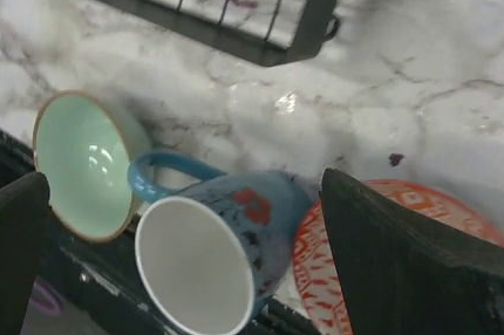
### Which side of the image is free of the handle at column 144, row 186, left or right?
right

### To keep the handle in view, which half of the photo should you cover, the left or right?
right

